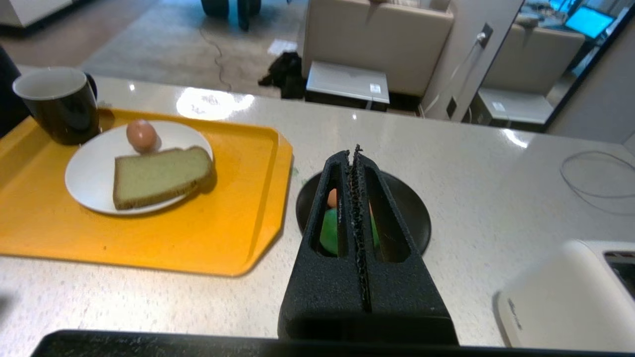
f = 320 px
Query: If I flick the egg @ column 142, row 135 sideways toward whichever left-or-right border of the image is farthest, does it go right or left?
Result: right
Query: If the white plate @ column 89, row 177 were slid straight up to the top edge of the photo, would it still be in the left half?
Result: yes
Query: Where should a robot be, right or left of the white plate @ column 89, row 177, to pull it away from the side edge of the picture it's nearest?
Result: right
